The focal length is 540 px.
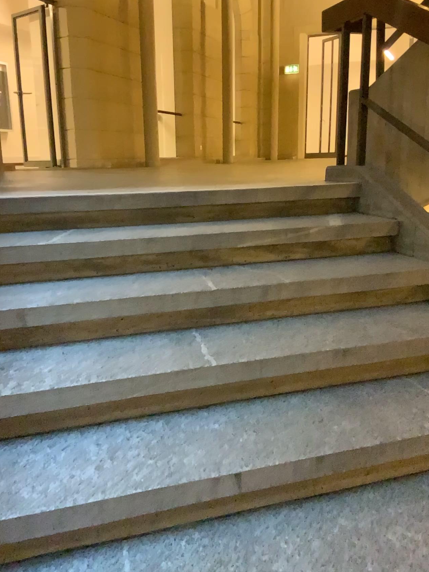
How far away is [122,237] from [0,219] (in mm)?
556

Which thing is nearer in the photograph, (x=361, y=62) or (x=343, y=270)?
(x=343, y=270)

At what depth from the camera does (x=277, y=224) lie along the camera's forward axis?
7.97ft

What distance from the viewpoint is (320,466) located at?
4.82 feet

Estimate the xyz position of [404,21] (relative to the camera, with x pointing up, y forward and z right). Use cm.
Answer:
(117, 238, 84)

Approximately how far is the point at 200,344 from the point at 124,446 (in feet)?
1.51

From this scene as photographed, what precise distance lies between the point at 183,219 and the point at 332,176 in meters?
0.92

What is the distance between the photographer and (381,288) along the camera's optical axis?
218cm

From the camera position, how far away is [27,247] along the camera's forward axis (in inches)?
80.2

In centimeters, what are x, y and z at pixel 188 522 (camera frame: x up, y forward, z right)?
(-61, 140, -7)

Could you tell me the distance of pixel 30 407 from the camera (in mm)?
1514

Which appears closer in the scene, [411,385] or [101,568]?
[101,568]

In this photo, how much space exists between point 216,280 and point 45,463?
903 mm

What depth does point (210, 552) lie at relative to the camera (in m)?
1.31

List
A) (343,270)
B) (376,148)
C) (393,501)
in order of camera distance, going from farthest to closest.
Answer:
1. (376,148)
2. (343,270)
3. (393,501)

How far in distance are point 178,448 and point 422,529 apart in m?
0.65

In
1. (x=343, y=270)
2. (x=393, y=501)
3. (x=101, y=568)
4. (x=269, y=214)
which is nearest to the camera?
(x=101, y=568)

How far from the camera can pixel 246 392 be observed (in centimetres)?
175

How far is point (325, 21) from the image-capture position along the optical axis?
2.92 meters

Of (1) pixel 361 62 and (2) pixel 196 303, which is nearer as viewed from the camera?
(2) pixel 196 303

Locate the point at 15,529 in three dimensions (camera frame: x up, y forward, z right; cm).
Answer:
(-55, 123, -45)

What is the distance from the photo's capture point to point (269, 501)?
58.0 inches

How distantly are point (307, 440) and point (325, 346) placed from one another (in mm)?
389
